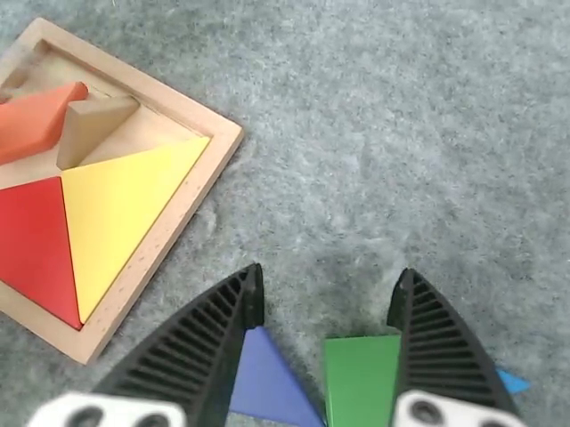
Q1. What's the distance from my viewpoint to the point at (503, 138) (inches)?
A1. That's 8.1 inches.

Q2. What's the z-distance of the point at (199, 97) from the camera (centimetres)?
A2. Somewhere near 21.4 centimetres.

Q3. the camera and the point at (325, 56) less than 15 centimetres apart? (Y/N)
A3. N.

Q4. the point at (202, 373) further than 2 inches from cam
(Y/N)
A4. Y.

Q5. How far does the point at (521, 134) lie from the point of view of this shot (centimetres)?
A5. About 20.7 centimetres from the camera.

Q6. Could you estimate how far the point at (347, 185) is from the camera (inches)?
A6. Close to 7.9 inches.

